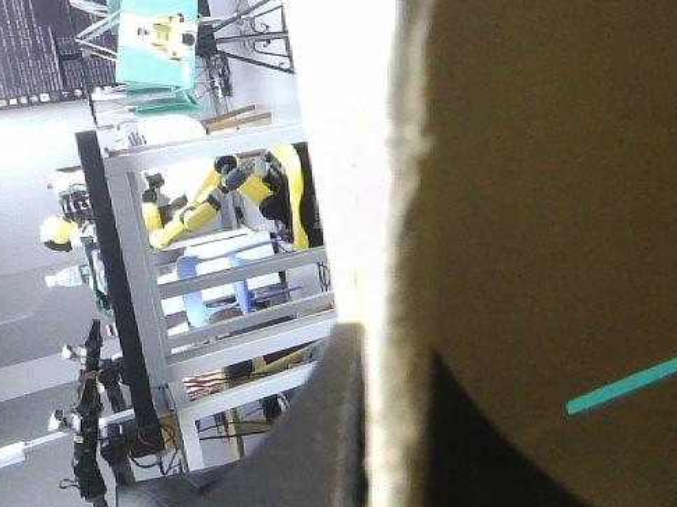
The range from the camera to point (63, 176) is 3.70 m.
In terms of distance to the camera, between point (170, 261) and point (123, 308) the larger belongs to point (170, 261).
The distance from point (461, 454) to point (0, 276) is 6.67 m.
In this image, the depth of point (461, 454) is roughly 0.08 m.
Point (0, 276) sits 6.10 m from the camera.
